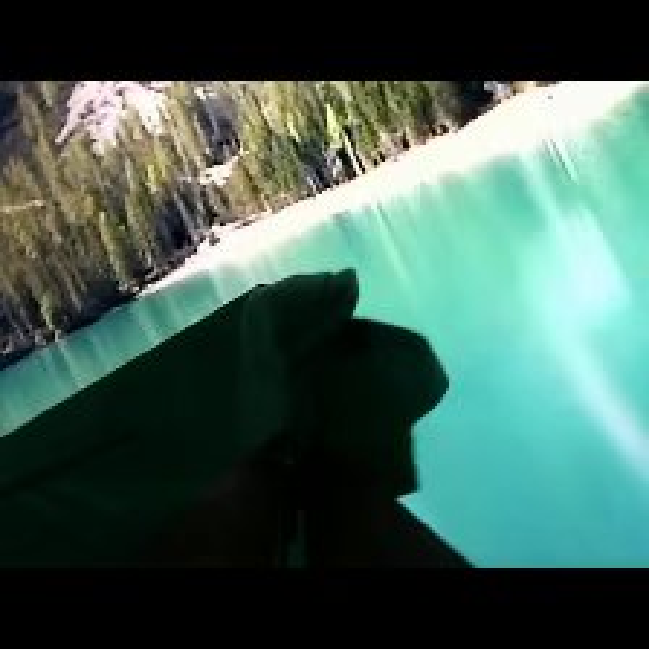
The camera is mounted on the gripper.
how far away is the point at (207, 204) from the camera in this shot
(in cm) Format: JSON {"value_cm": 33.3}
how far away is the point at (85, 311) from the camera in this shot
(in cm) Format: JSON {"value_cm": 37.2}
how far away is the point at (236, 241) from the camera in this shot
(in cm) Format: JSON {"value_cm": 33.3}
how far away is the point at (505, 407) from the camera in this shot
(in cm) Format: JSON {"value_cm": 30.5}
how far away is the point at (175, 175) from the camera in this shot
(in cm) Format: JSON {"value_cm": 33.5}
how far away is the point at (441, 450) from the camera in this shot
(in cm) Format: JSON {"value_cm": 31.9}
